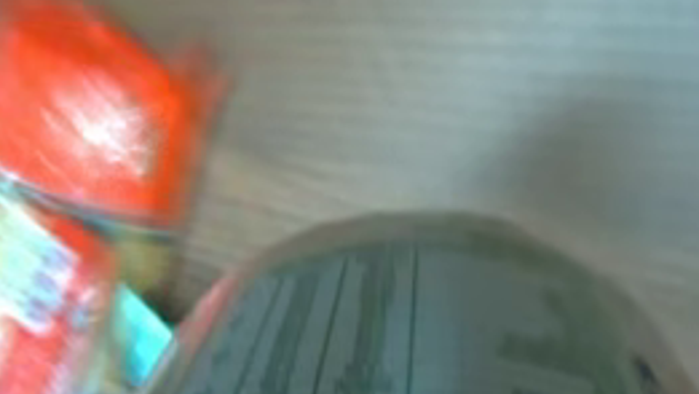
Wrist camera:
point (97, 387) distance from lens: 339 millimetres
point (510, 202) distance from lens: 316 millimetres
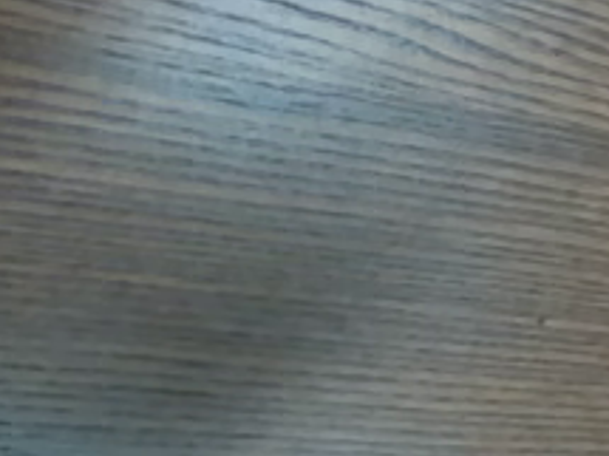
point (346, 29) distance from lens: 209 millimetres
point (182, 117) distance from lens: 207 millimetres
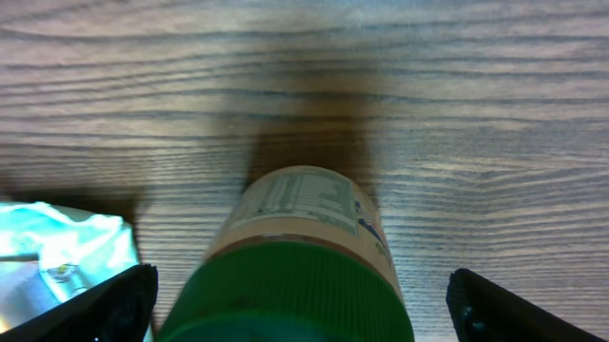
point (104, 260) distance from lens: 139 millimetres
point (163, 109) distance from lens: 131 millimetres
